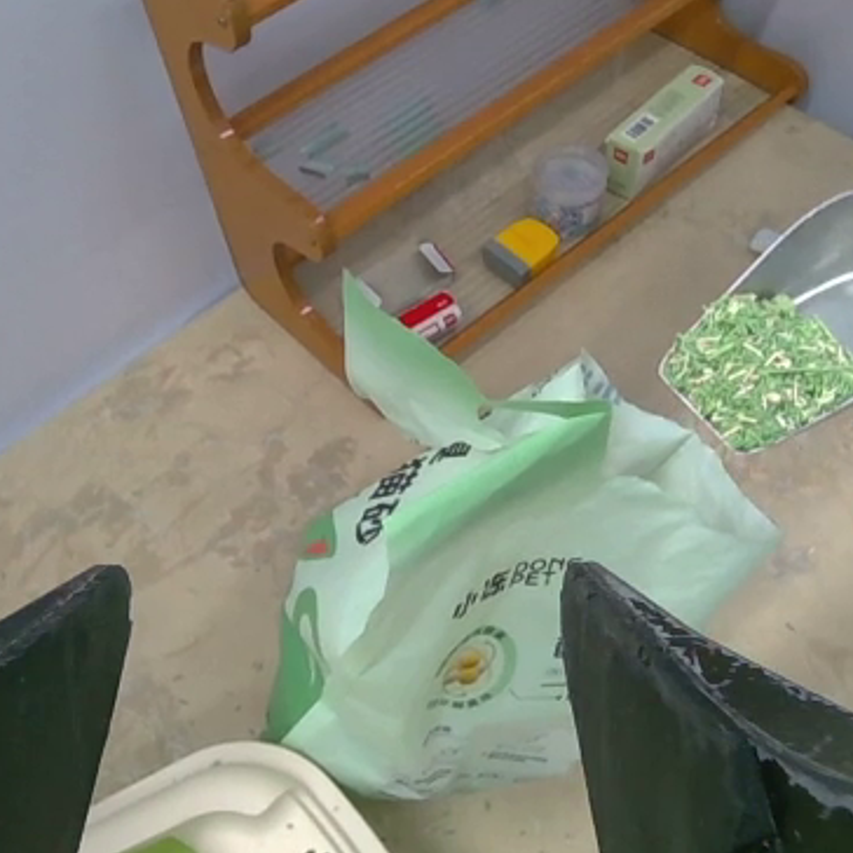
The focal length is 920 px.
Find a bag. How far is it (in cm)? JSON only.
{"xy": [420, 666], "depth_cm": 37.0}
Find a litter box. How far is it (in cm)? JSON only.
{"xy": [244, 821], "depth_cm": 45.4}
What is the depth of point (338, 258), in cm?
76.2
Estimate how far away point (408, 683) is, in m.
0.374
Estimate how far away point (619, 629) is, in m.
0.115
